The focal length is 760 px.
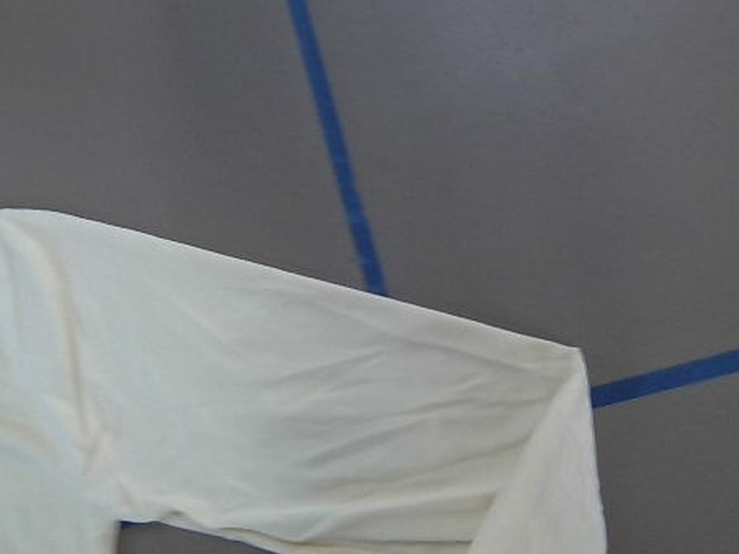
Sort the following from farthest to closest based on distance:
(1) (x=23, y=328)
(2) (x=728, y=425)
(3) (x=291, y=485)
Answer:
(1) (x=23, y=328) → (3) (x=291, y=485) → (2) (x=728, y=425)

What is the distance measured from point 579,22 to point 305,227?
16.6 centimetres

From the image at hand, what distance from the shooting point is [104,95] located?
1.387 feet

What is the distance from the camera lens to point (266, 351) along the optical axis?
391 mm

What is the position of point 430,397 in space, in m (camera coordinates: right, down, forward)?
(0.030, 0.059, 0.371)

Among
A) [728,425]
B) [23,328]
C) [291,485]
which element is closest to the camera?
[728,425]

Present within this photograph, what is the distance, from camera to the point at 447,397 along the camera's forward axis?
36.9 cm

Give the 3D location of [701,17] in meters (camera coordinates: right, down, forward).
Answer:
(0.153, -0.120, 0.360)

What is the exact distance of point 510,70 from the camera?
1.237ft

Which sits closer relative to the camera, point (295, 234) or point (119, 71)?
point (295, 234)

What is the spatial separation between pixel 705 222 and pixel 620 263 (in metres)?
0.04

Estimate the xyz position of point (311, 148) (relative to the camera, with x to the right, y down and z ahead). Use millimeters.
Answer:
(-30, -66, 395)

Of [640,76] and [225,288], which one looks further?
[225,288]

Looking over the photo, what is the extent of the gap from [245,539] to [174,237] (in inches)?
6.39

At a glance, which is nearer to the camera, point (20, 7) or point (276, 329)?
point (276, 329)

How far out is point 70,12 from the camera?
432 millimetres

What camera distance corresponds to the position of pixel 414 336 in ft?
1.23

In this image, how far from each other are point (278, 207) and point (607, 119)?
0.17 metres

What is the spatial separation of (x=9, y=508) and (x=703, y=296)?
1.218ft

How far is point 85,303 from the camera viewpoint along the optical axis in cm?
41.4

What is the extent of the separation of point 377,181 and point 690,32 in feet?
0.53

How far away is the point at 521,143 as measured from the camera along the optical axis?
0.37 metres

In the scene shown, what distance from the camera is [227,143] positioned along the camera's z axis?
0.41 metres
